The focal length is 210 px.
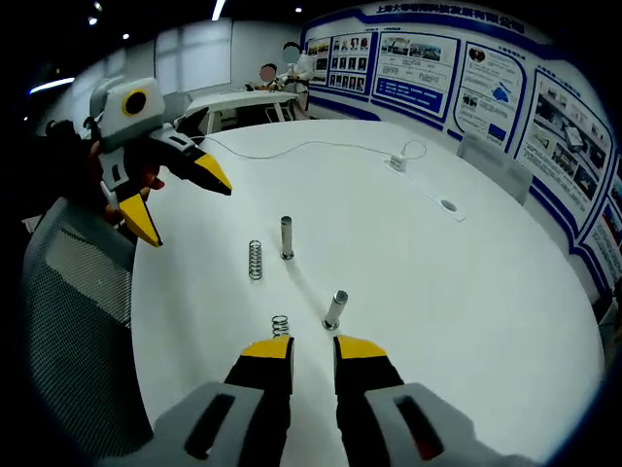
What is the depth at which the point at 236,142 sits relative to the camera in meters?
0.541

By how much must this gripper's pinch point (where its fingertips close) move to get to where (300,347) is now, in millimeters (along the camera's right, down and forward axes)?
(-17, 39, 48)

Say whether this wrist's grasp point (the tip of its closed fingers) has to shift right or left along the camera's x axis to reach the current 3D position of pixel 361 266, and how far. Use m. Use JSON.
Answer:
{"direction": "right", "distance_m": 0.053}

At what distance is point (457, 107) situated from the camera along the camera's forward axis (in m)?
1.364

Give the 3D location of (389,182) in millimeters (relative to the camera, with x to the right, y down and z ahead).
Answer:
(164, -128, 420)

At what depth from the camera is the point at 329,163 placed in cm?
45.6

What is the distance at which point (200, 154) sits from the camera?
15.9 centimetres

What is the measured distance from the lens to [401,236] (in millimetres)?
295

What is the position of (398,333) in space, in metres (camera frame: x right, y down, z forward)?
(0.089, 0.098, 0.188)

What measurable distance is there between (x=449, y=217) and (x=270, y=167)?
0.395 meters

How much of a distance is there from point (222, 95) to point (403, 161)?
110.64 inches

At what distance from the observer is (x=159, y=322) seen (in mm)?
164

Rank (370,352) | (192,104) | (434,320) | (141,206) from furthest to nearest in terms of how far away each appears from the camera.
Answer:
(192,104) > (434,320) > (141,206) > (370,352)

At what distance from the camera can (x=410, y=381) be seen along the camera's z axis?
0.489 feet

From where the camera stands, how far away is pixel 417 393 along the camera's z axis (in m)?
0.046

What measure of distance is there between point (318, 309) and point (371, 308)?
0.059 meters

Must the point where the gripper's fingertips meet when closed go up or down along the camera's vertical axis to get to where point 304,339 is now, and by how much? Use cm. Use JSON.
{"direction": "down", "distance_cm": 3.3}

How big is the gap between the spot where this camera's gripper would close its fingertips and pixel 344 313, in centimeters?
8.3

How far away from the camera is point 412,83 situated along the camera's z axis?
1.656m

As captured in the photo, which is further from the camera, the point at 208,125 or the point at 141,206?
the point at 208,125

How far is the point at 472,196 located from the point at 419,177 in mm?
191

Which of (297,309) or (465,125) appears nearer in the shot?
(297,309)

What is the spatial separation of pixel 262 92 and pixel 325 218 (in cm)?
255.6

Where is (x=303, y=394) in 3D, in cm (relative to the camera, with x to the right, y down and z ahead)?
(-1.0, 13.4, 14.1)

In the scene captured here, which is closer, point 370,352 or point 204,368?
point 370,352

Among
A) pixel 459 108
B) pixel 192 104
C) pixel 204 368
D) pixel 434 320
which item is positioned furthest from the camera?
pixel 192 104

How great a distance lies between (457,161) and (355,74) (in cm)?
270.1
